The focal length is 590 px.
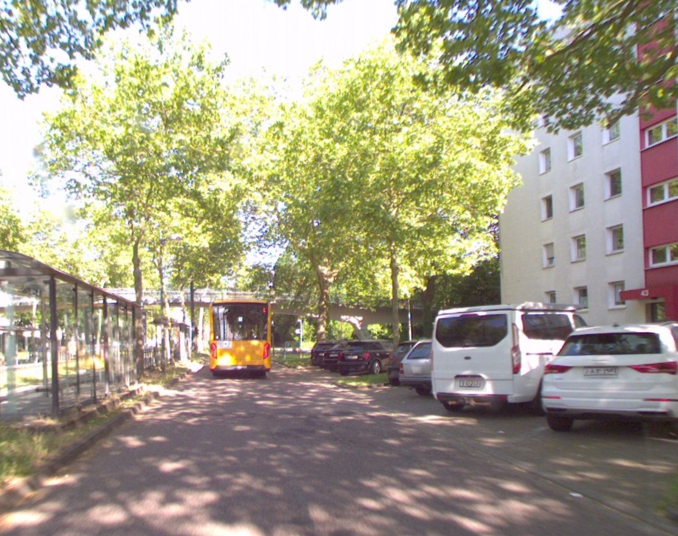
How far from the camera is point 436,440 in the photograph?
360 inches

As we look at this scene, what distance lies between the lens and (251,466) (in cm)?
691

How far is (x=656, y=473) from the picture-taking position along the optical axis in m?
6.77

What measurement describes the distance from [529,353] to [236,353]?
14.0m

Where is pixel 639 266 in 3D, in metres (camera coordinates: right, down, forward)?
(13.75, 0.13, 31.21)

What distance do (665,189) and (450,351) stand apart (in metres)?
24.0

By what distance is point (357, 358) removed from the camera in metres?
23.9

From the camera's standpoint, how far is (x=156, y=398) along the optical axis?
49.7 feet

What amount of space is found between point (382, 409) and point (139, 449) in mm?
6539

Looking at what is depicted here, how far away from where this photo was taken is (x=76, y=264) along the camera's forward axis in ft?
140

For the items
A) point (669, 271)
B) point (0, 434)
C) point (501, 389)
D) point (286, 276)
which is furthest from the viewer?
point (286, 276)

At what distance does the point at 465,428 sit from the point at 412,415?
6.87 ft

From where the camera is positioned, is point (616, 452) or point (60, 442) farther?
point (616, 452)

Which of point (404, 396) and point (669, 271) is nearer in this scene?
point (404, 396)

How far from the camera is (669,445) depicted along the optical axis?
8.32 metres

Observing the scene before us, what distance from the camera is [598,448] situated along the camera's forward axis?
8.16 metres

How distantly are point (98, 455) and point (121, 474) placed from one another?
4.11 feet

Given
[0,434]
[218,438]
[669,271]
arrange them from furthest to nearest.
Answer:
[669,271] > [218,438] > [0,434]

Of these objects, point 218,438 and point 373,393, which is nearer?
point 218,438

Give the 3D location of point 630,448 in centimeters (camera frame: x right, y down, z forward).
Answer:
(365, 232, 818)

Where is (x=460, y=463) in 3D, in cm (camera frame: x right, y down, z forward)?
(143, 238, 738)

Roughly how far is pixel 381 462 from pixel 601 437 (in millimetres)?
3498

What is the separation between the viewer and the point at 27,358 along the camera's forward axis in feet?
128
